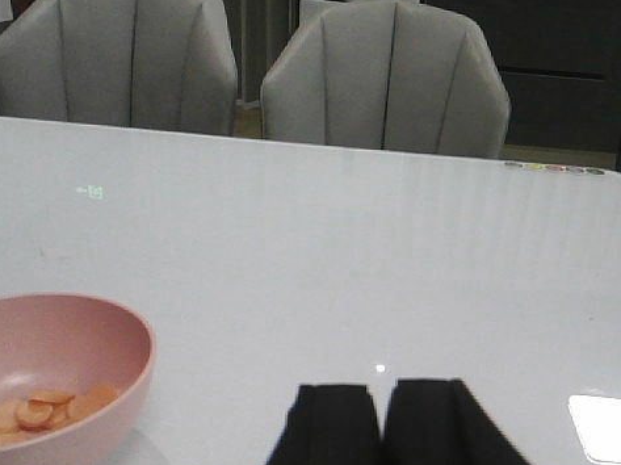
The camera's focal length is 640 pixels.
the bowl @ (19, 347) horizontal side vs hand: left
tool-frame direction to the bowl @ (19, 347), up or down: down
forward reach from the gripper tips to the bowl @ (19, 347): 0.23m
